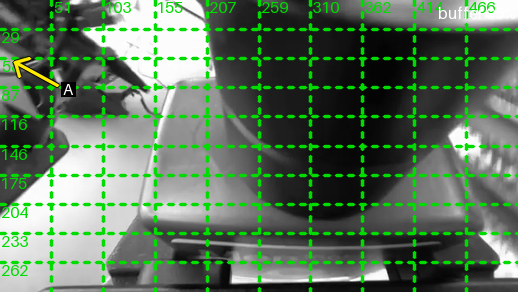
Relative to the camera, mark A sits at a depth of 33.3cm.
